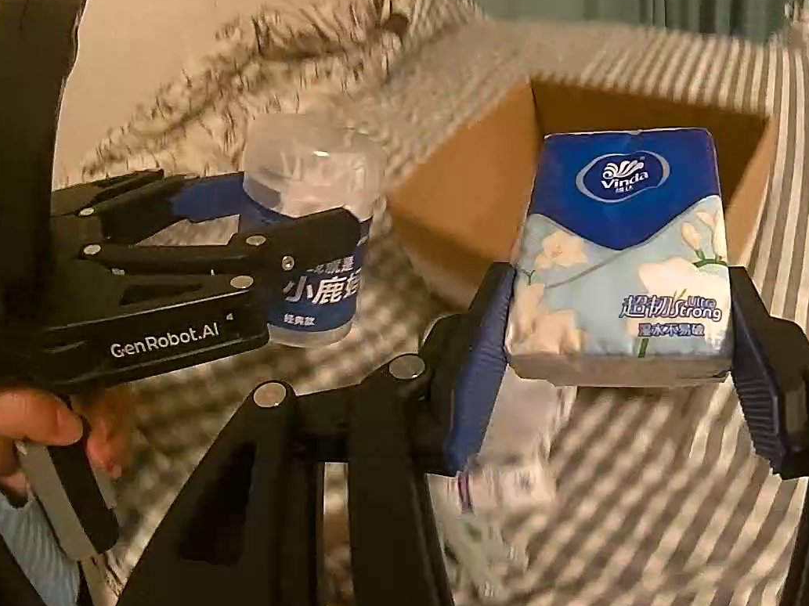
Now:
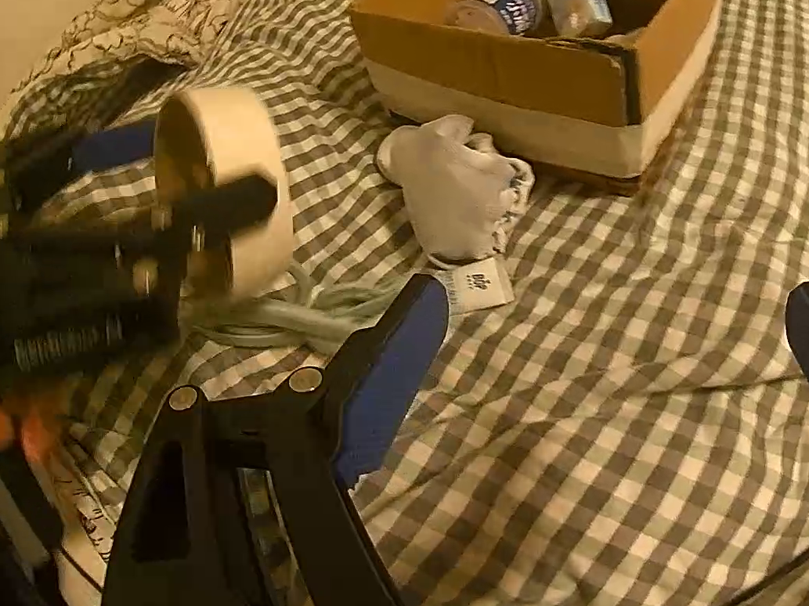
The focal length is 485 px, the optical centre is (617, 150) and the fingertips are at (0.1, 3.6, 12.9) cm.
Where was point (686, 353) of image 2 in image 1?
[715, 560]
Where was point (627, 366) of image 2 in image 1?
[660, 572]
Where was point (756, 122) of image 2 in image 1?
[798, 313]
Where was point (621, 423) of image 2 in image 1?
out of view
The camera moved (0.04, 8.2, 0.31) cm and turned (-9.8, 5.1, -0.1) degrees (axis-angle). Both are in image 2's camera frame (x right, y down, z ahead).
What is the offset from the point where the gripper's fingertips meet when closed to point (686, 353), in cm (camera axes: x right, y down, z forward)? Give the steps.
Same point in image 1: (715, 560)
Lens distortion: too large to triangulate
Depth ≈ 21.6 cm
Right of the camera ≈ 3.3 cm
Down from the camera ≈ 9.7 cm
Offset = (right, down, depth) - fingertips = (3.3, 9.7, 21.6) - (0.1, 3.6, 12.9) = (3.2, 6.1, 8.7) cm
Would the fingertips close on that exact spot? no
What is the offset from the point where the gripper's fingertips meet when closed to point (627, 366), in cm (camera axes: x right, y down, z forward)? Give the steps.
Same point in image 1: (660, 572)
Lens distortion: too large to triangulate
Depth ≈ 20.7 cm
Right of the camera ≈ 0.4 cm
Down from the camera ≈ 10.0 cm
Offset = (right, down, depth) - fingertips = (0.4, 10.0, 20.7) - (0.1, 3.6, 12.9) = (0.3, 6.4, 7.8) cm
Would the fingertips close on that exact spot? no
